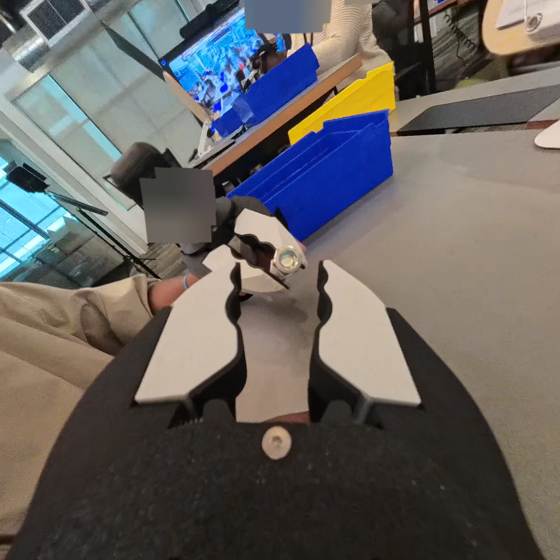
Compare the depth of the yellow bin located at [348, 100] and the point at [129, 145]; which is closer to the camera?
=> yellow bin located at [348, 100]
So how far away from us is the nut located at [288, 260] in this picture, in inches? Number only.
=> 6.1
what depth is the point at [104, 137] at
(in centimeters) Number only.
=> 403.3
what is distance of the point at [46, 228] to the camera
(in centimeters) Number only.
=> 399.2
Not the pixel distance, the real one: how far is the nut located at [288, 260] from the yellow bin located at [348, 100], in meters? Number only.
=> 0.642
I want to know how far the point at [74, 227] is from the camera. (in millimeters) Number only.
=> 3966
